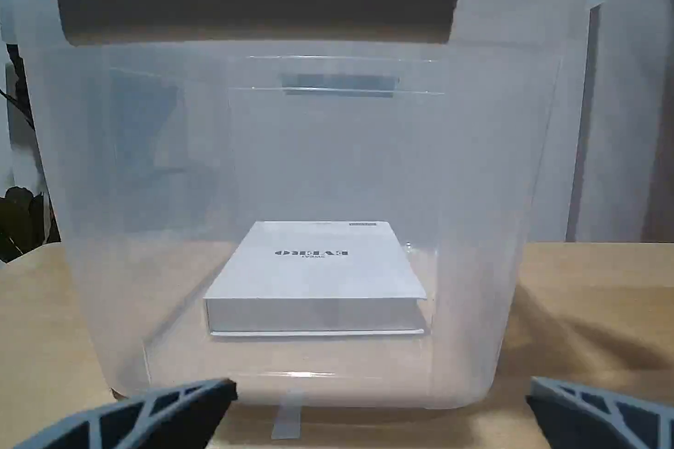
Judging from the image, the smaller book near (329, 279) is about 10.2 cm long.
